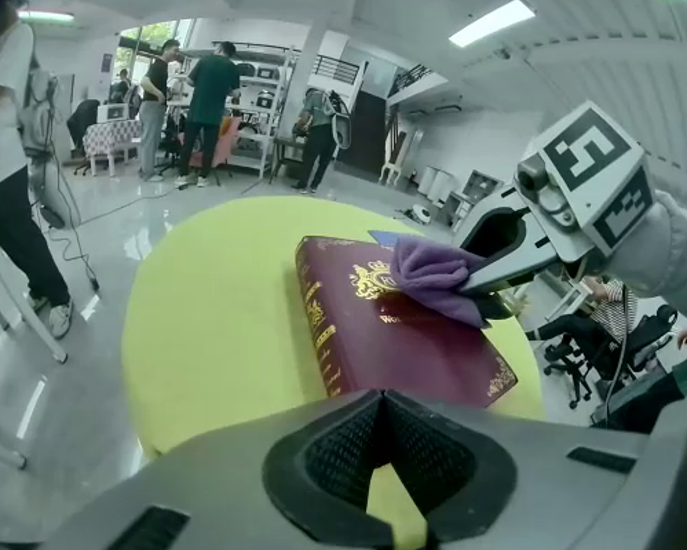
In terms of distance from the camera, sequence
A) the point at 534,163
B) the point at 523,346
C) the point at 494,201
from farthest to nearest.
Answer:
the point at 523,346 → the point at 494,201 → the point at 534,163

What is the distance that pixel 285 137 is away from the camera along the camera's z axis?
3352 mm

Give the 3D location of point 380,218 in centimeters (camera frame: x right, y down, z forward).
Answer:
(9.6, -15.1, 53.6)

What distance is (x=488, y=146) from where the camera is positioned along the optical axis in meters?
3.526

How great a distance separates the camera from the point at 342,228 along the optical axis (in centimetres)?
40.7

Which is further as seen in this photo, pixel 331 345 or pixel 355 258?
pixel 355 258

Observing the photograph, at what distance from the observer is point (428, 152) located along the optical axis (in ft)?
17.265

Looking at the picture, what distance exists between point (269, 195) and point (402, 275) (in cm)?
307.8

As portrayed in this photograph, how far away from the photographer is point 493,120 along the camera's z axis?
10.850 ft

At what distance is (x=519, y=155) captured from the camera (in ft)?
9.396

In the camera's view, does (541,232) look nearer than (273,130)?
Yes

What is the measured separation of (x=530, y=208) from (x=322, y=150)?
3361 mm

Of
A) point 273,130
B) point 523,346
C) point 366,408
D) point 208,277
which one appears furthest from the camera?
point 273,130

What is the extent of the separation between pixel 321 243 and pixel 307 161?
3.349 m

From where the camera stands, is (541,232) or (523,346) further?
(523,346)

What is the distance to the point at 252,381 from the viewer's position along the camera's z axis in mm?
138

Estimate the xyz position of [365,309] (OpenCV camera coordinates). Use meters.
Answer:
(0.018, 0.028, 0.166)

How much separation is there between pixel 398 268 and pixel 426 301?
41 millimetres

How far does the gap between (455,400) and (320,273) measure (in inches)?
5.94

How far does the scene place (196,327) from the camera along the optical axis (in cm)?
16.0

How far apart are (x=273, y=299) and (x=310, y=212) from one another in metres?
0.267

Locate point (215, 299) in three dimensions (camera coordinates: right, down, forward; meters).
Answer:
(-0.124, 0.022, 0.189)

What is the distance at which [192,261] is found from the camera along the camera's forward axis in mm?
221
